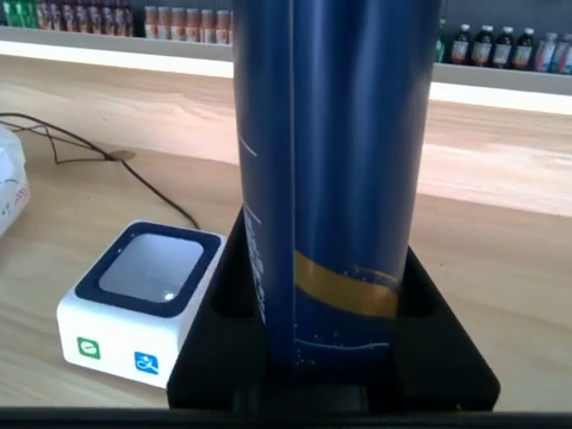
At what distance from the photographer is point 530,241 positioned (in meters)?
0.426

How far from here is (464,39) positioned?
1554mm

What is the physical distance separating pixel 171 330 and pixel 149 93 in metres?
0.417

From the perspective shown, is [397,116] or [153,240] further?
[153,240]

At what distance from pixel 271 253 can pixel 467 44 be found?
5.919 feet

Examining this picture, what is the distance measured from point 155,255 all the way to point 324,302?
0.850 ft

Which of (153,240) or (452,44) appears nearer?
(153,240)

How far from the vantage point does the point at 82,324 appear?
0.836 feet

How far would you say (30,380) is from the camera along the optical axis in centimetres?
26.9

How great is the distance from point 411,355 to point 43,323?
333 mm

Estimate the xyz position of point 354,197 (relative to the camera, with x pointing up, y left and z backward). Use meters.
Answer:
(0.002, -0.010, -0.058)

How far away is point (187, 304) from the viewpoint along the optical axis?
26.3 cm

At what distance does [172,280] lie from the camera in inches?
11.07

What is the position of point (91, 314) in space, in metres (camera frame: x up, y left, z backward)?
(-0.065, 0.127, -0.252)

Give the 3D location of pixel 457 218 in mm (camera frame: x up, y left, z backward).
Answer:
(-5, -204, -465)

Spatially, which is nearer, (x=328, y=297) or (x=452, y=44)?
(x=328, y=297)

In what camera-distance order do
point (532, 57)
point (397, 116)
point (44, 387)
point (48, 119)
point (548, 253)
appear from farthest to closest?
1. point (532, 57)
2. point (48, 119)
3. point (548, 253)
4. point (44, 387)
5. point (397, 116)

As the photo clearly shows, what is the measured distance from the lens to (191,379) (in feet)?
0.219

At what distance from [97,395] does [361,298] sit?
26.8 cm

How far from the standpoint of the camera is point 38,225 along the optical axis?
42.3cm

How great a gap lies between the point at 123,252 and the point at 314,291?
0.883 feet

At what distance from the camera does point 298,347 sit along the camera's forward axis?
6.9 cm

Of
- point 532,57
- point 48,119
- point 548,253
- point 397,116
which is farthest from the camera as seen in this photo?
point 532,57
